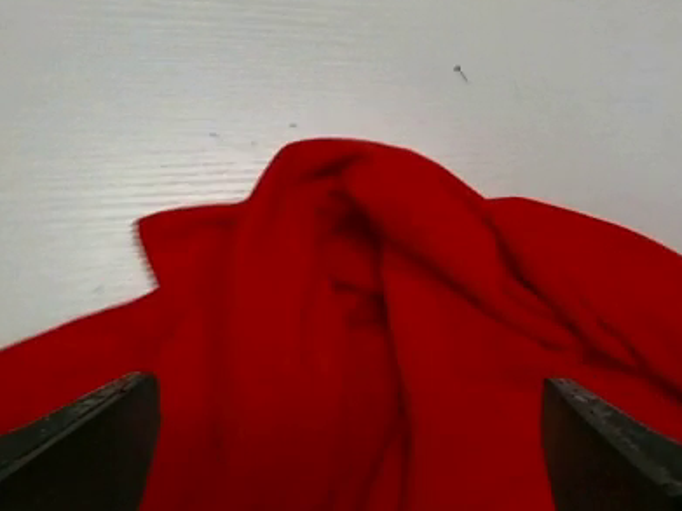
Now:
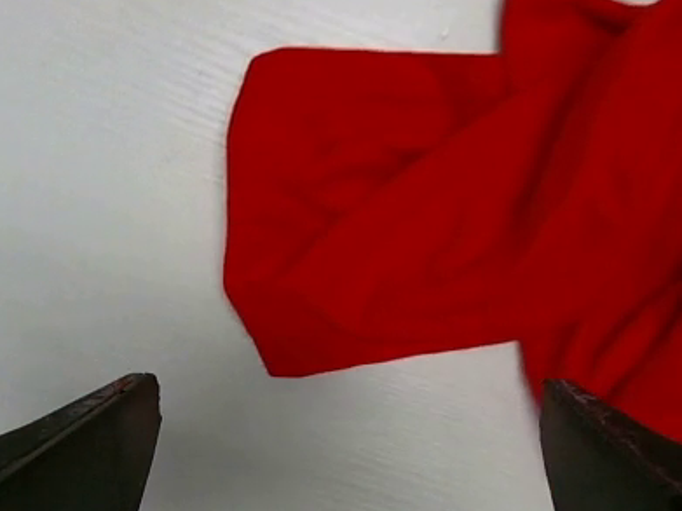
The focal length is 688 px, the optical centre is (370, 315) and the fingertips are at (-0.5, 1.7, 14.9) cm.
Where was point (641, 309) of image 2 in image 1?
[382, 453]
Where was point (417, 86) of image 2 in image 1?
[96, 346]
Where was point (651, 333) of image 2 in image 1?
[399, 473]
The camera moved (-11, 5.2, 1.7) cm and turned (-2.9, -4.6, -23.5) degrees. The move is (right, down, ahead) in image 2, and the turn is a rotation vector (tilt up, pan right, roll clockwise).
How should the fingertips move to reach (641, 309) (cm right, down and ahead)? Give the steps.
Match in image 1: (382, 453)
Lens distortion: small
With the camera's turn undone = (382, 453) rotated by (2.9, 4.6, 23.5) degrees = (387, 423)
Shift in x = 387 - 641 = -254 px
Pixels from centre = 387 - 370 = 17 px
Depth = (focal length * move right - pixels from centre * move ahead) / shift = (688 * (-11) - 17 * 1.7) / (-254) = (-7568 - 28.9) / (-254) = -7596.9 / (-254) = 29.9 cm
Right of the camera = (x - centre x) * depth / focal length = (641 - 370) * 29.9 / 688 = 11.8 cm
Down from the camera = (y - centre y) * depth / focal length = (309 - 315) * 29.9 / 688 = -0.3 cm
From the fingertips = (right, down, depth) - fingertips = (11.8, -0.3, 29.9) - (-0.5, 1.7, 14.9) = (12.3, -2.0, 15.0) cm
Is that point where the fingertips would close? no
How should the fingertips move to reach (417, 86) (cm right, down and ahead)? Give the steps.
Match in image 1: (96, 346)
Lens distortion: small
With the camera's turn undone = (96, 346) rotated by (2.9, 4.6, 23.5) degrees = (173, 214)
Shift in x = 173 - 417 = -244 px
Pixels from centre = 173 - 370 = -197 px
Depth = (focal length * move right - pixels from centre * move ahead) / shift = (688 * (-11) - (-197) * 1.7) / (-244) = (-7568 - (-334.9)) / (-244) = -7233.1 / (-244) = 29.6 cm
Right of the camera = (x - centre x) * depth / focal length = (417 - 370) * 29.6 / 688 = 2.0 cm
Down from the camera = (y - centre y) * depth / focal length = (86 - 315) * 29.6 / 688 = -9.9 cm
From the fingertips = (right, down, depth) - fingertips = (2.0, -9.9, 29.6) - (-0.5, 1.7, 14.9) = (2.5, -11.6, 14.7) cm
Is that point where the fingertips would close? no
